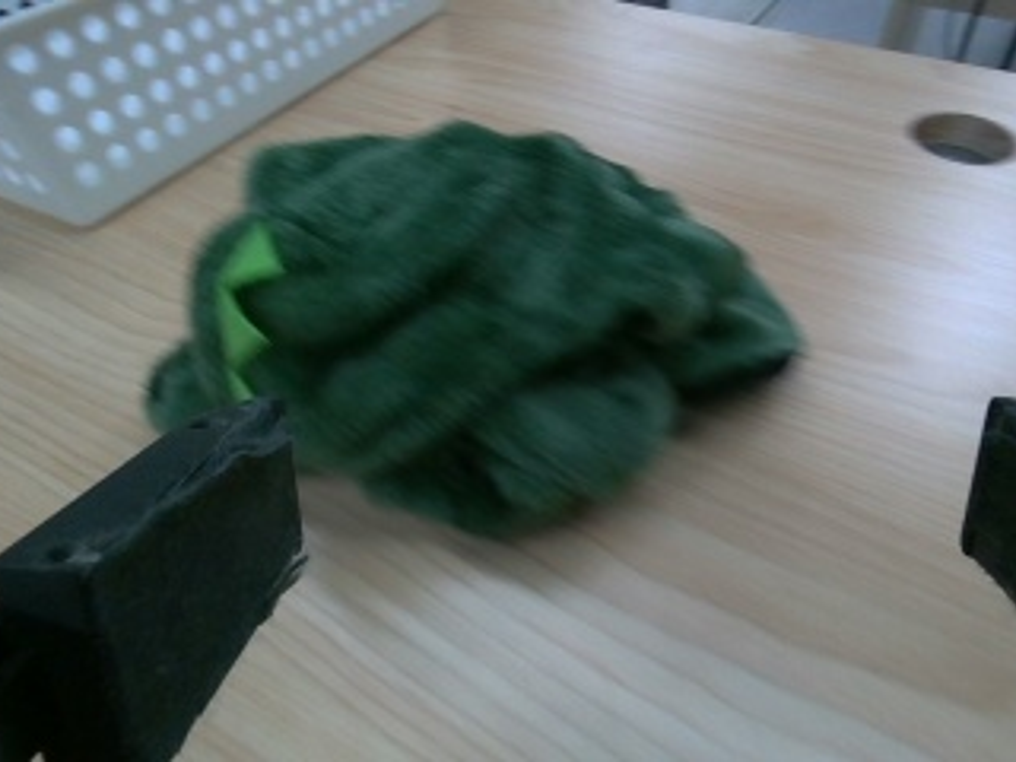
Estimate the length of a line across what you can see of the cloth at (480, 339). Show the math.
Physical span ~ 10.4 cm
Opposite edges: (425, 512), (547, 134)
Span in pixels = sqrt((547 - 425)**2 + (512 - 134)**2) = 397 px
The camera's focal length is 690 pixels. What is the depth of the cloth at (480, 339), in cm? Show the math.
Distance = focal length * physical span / span in pixels = 690 * 10.4 / 397 = 18.1 cm
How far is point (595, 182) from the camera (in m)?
0.181
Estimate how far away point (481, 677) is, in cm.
16.6
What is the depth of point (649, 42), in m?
0.408
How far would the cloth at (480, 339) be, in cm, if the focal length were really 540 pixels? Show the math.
Distance = focal length * physical span / span in pixels = 540 * 10.4 / 397 = 14.1 cm
